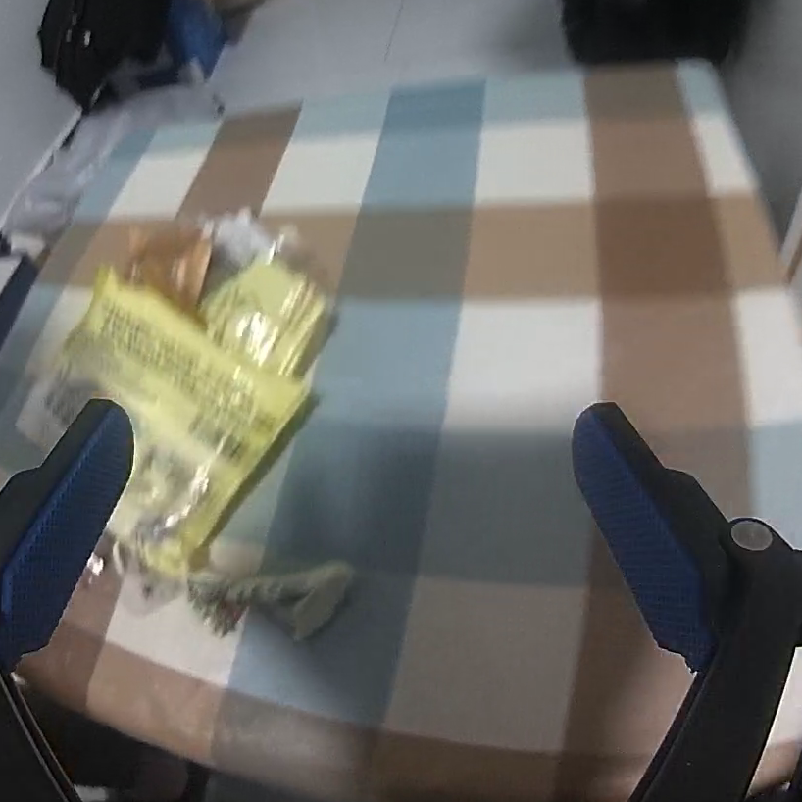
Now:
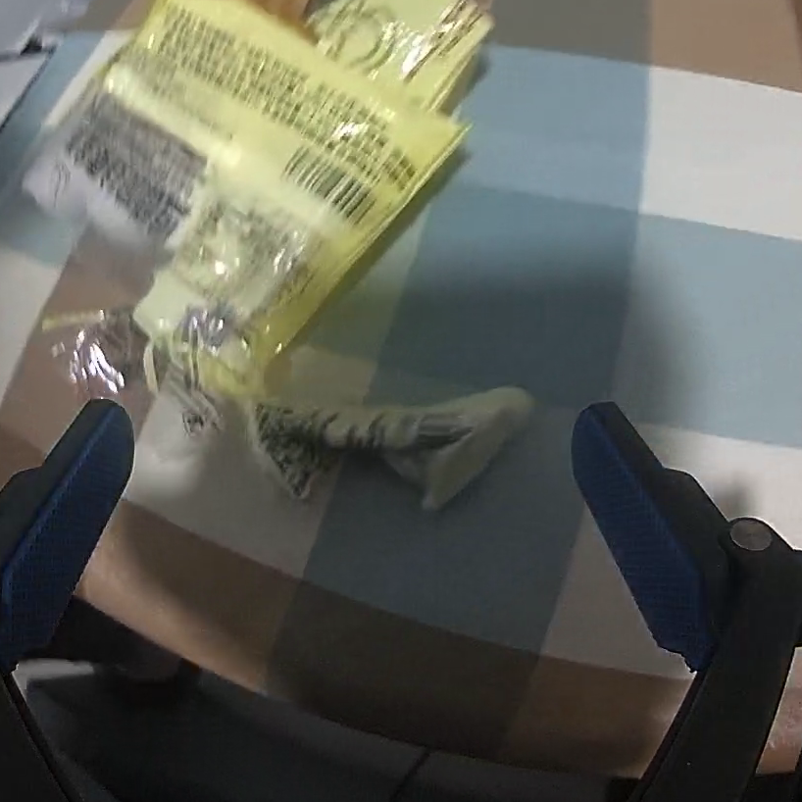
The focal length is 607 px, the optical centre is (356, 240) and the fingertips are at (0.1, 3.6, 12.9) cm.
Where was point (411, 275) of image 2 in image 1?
[282, 489]
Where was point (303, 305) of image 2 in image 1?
[209, 516]
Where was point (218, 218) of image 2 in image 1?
[151, 460]
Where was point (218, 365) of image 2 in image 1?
[160, 555]
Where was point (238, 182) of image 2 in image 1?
[162, 436]
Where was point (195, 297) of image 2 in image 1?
[142, 513]
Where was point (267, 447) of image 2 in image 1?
[194, 605]
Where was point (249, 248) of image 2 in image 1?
[172, 480]
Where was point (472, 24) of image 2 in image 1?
[314, 301]
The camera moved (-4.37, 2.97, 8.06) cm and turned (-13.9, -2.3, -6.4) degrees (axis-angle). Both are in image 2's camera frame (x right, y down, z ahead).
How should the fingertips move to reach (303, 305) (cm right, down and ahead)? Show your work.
Match in image 1: (209, 516)
Lens distortion: too large to triangulate
Depth by eye: about 15.9 cm
Right of the camera = (x - centre x) * depth / focal length = (303 - 356) * 15.9 / 607 = -1.4 cm
Down from the camera = (y - centre y) * depth / focal length = (305 - 240) * 15.9 / 607 = 1.7 cm
Offset = (right, down, depth) - fingertips = (-1.4, 1.7, 15.9) - (0.1, 3.6, 12.9) = (-1.5, -1.9, 3.0) cm
Between the fingers? no
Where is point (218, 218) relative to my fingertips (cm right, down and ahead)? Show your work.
Match in image 1: (151, 460)
Lens distortion: too large to triangulate
Depth by eye: about 16.1 cm
Right of the camera = (x - centre x) * depth / focal length = (218 - 356) * 16.1 / 607 = -3.7 cm
Down from the camera = (y - centre y) * depth / focal length = (218 - 240) * 16.1 / 607 = -0.6 cm
Offset = (right, down, depth) - fingertips = (-3.7, -0.6, 16.1) - (0.1, 3.6, 12.9) = (-3.8, -4.2, 3.2) cm
Between the fingers? no
